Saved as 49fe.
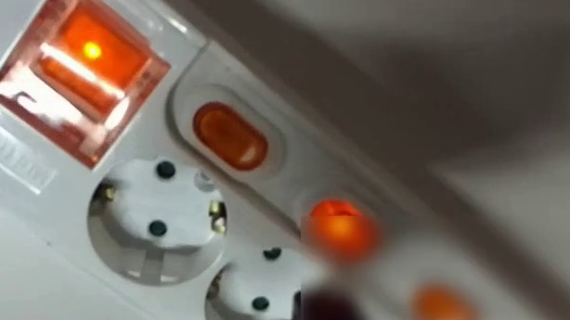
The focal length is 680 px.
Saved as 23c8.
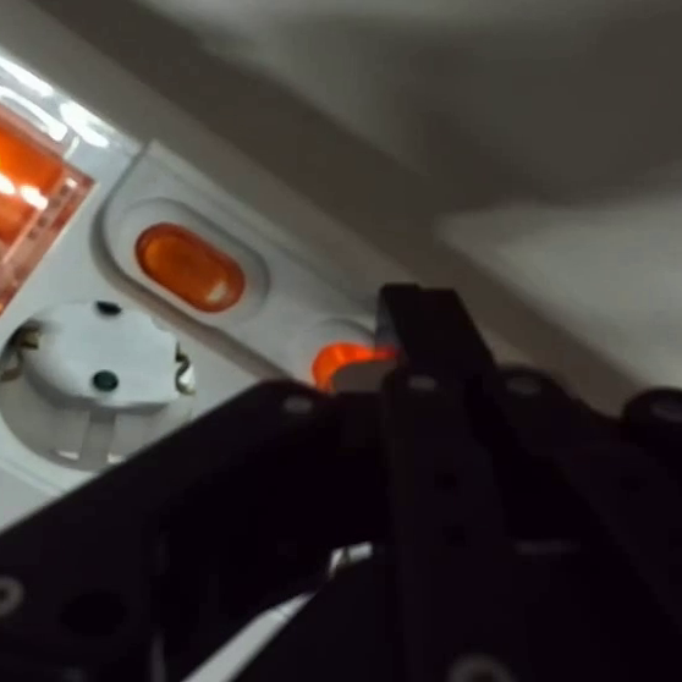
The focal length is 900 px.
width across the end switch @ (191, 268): 0.012 metres
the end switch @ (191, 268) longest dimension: 0.022 metres
